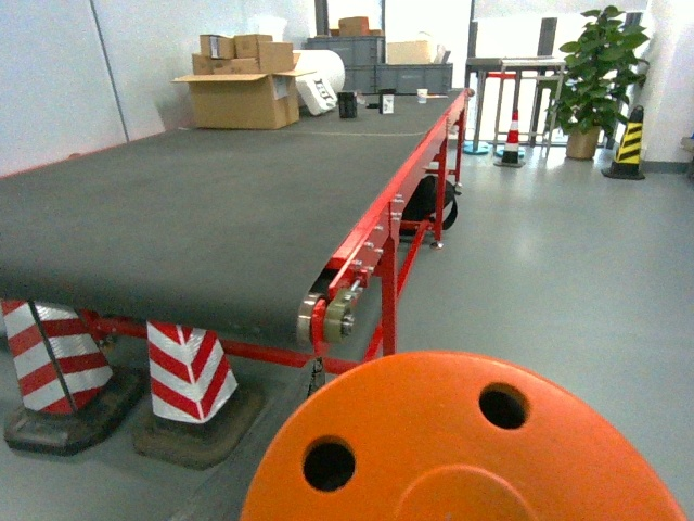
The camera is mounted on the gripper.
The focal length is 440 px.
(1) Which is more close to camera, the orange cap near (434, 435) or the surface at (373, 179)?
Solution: The orange cap near (434, 435).
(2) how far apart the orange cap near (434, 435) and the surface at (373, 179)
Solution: 1.20 m.
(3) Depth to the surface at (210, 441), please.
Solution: 1.36 m.
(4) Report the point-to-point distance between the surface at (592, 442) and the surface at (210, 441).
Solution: 1.47 m.
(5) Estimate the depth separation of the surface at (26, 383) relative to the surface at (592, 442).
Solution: 1.29 m.
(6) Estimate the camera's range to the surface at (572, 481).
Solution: 0.07 m.
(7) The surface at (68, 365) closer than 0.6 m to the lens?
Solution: No.
